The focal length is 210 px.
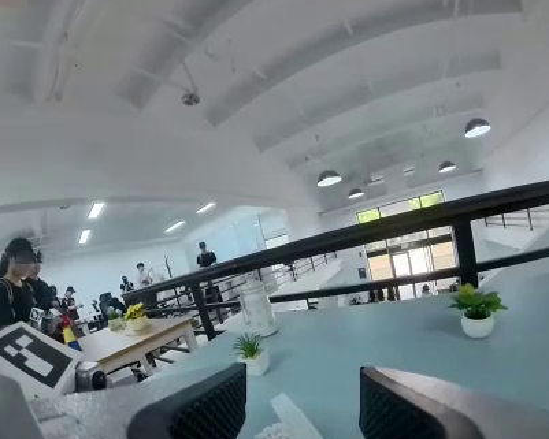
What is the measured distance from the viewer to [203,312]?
1.245 meters

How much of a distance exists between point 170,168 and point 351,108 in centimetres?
359.7

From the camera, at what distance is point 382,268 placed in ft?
19.338

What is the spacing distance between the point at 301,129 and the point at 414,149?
342.0cm

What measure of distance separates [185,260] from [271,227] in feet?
10.140

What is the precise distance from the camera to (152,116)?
10.426ft

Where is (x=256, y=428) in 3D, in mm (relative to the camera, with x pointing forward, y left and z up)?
(203, 36, -292)

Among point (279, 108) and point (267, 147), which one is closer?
point (279, 108)

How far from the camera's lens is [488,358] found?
165mm

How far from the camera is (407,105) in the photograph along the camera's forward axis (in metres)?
3.945

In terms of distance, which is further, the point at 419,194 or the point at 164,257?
the point at 164,257

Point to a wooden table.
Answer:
(134, 337)

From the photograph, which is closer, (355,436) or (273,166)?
(355,436)

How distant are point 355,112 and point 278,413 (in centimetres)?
511.1

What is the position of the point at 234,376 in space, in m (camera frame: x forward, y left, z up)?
(0.078, 0.021, -0.070)

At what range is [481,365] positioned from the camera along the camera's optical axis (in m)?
0.161

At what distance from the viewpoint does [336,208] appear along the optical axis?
645.9 centimetres

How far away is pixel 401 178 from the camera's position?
18.755 feet
